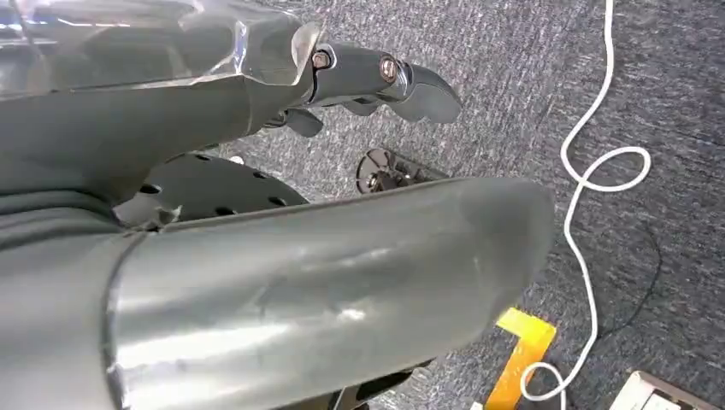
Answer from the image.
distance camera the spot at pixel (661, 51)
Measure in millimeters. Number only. 518
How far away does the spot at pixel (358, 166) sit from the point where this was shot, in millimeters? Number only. 736
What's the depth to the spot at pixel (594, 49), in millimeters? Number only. 550
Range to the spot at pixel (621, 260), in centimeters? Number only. 58.2
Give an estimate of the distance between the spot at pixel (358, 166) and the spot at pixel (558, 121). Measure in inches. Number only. 14.3
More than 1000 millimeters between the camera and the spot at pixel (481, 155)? No
